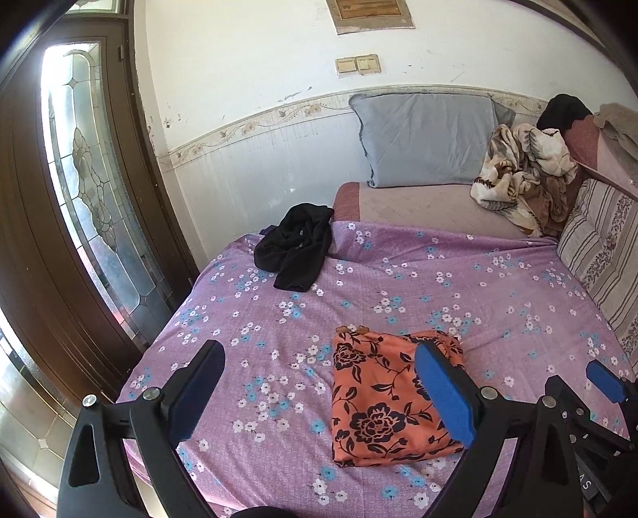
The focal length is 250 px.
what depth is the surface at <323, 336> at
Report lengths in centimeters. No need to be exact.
The camera is 56cm from the surface at <323, 336>.
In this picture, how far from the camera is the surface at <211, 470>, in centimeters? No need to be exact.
Depth: 29cm.
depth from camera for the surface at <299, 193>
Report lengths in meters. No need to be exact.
The depth is 1.05m.
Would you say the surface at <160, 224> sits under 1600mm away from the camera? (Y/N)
Y
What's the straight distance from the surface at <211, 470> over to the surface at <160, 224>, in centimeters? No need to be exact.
Around 113cm.
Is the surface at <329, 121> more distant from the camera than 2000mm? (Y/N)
N
